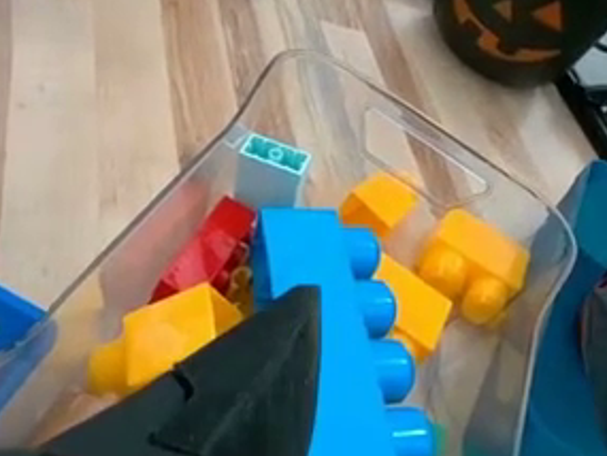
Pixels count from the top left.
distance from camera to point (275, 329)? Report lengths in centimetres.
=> 9 centimetres
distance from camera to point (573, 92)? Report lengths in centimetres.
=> 66 centimetres
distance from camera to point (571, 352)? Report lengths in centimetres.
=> 44 centimetres
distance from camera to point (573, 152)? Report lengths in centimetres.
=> 61 centimetres
